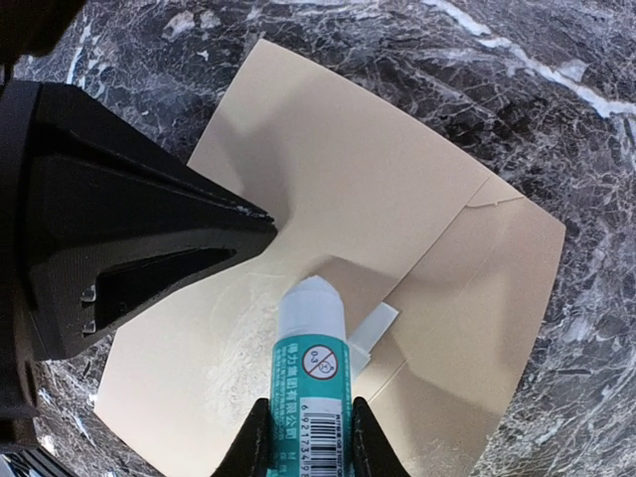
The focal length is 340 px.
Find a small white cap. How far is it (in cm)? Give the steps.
Position in the image: (312, 308)
Endpoints: (279, 308), (343, 308)
Size in the image = 343 - 279 = 64 px
Real size ≈ 1.9 cm
Depth = focal length * real size / size in the image = 340 * 1.9 / 64 = 10.1 cm
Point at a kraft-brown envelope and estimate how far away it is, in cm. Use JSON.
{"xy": [361, 186], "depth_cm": 11.0}
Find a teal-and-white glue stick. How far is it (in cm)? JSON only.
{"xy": [310, 402], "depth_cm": 7.6}
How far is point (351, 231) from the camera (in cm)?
11.2
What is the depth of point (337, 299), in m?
0.10
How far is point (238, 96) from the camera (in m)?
0.12
